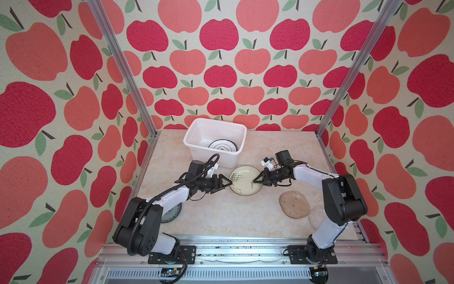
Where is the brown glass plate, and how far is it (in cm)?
(294, 203), 90.8 cm
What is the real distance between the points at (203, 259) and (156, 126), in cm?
90.6
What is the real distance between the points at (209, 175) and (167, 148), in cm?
48.2
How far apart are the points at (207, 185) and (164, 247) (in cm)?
27.8
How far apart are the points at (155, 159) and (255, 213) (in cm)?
68.8
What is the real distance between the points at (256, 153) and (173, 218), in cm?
61.0
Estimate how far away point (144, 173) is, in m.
1.04
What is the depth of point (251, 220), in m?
0.86
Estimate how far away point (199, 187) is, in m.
0.75
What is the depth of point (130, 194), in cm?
98.9
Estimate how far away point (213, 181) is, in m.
0.78
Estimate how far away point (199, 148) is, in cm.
92.4
